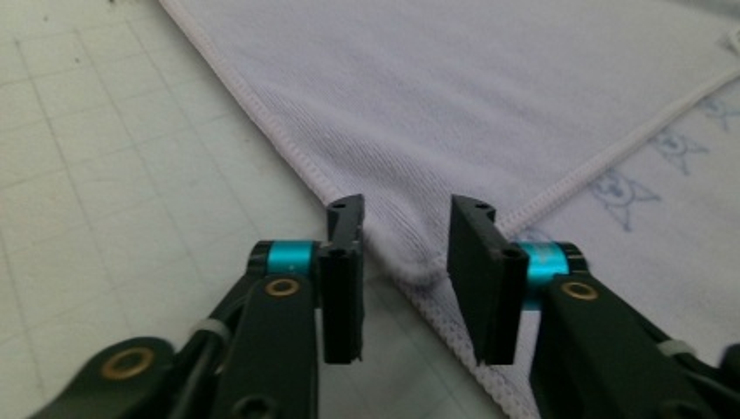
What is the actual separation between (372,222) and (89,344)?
7.8 cm

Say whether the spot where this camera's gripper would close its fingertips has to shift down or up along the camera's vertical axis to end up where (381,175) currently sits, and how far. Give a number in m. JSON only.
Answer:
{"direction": "up", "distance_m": 0.019}

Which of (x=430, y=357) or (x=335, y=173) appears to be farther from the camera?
(x=335, y=173)

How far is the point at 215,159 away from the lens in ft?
0.43

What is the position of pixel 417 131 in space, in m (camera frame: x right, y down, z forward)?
(0.019, -0.031, 0.154)

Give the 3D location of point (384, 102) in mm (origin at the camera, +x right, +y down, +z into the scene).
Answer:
(6, -46, 162)

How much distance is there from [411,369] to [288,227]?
56mm

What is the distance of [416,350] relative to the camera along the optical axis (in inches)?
4.20

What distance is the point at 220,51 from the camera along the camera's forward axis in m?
0.16

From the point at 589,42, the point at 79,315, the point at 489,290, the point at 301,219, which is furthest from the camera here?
the point at 589,42

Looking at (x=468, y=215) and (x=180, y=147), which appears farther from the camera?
(x=180, y=147)

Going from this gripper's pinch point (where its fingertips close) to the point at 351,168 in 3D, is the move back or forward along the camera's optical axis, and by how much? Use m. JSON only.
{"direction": "forward", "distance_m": 0.021}

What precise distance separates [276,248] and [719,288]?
0.511 ft

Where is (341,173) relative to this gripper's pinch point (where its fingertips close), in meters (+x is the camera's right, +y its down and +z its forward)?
(-0.020, -0.020, 0.016)

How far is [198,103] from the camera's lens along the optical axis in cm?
14.3

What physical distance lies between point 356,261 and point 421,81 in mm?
126

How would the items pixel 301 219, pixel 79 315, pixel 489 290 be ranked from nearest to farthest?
pixel 489 290 → pixel 79 315 → pixel 301 219

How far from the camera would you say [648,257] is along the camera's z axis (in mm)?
138

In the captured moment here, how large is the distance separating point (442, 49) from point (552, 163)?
80 millimetres

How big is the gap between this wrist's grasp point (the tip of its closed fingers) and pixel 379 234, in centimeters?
1.0

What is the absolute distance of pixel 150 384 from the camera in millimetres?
51

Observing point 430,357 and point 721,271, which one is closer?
point 430,357

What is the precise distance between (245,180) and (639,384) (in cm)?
11.5

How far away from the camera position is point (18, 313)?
0.09 m

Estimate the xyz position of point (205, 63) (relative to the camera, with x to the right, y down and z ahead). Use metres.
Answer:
(-0.069, -0.061, 0.157)

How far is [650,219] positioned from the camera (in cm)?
14.9

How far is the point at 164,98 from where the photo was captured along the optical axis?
14.2 cm
